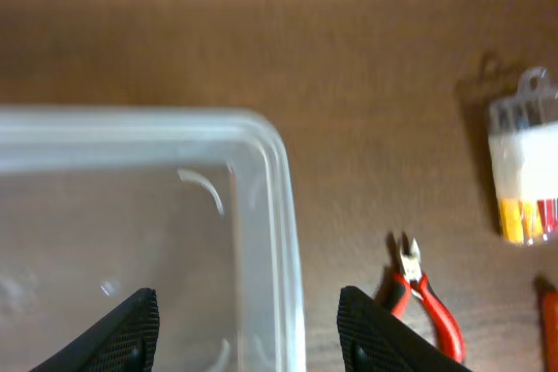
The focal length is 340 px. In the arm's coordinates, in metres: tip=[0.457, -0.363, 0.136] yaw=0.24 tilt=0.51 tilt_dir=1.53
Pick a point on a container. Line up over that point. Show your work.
Container: at (535, 117)
Spot straight below the gripper: (217, 241)
Error right in the image: about 0.223 m
Error up in the image: about 0.091 m
Image right, in the arm's axes = (cos(yaw), sin(yaw)) = (cos(0.24), sin(0.24)) = (0.971, 0.238)
Image up, in the arm's axes = (-sin(yaw), cos(yaw)) = (-0.238, 0.971)
Move = error right * image right + error up * image up = 0.223 * (0.971, 0.238) + 0.091 * (-0.238, 0.971) = (0.195, 0.141) m
New position = tip + move = (0.457, -0.363) + (0.195, 0.141) = (0.652, -0.222) m
Distance to move = sqrt(0.195^2 + 0.141^2) = 0.241 m
Lined up already (within 0.02 m)? 0.241 >= 0.02, so no
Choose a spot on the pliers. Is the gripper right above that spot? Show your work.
Pliers: at (411, 279)
Spot straight below the gripper: (217, 241)
Error right in the image: about 0.143 m
Error up in the image: about -0.029 m
Image right, in the arm's axes = (cos(yaw), sin(yaw)) = (cos(0.24), sin(0.24)) = (0.971, 0.238)
Image up, in the arm's axes = (-sin(yaw), cos(yaw)) = (-0.238, 0.971)
Move = error right * image right + error up * image up = 0.143 * (0.971, 0.238) + (-0.029) * (-0.238, 0.971) = (0.146, 0.006) m
New position = tip + move = (0.457, -0.363) + (0.146, 0.006) = (0.603, -0.357) m
Distance to move = sqrt(0.146^2 + 0.006^2) = 0.146 m
Lined up (within 0.02 m)? 0.146 >= 0.02, so no
